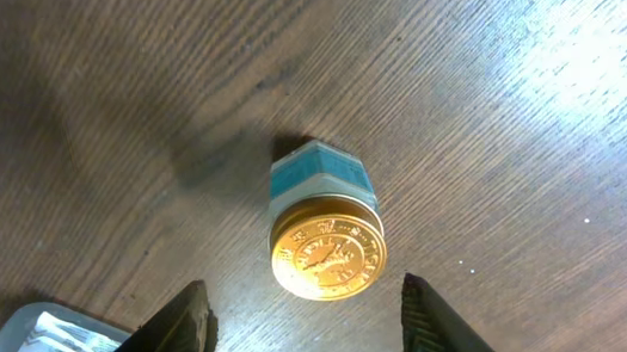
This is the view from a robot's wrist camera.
Tell me the distance from the viewpoint to the spot at pixel [153, 22]. Tell me briefly.
The depth is 13.5 centimetres.

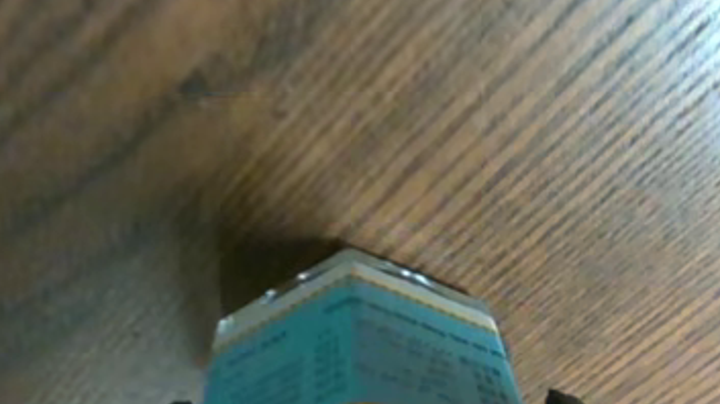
Tell me the distance from the viewpoint to the spot at pixel [582, 345]. Tell me briefly.
The depth is 10.3 centimetres.

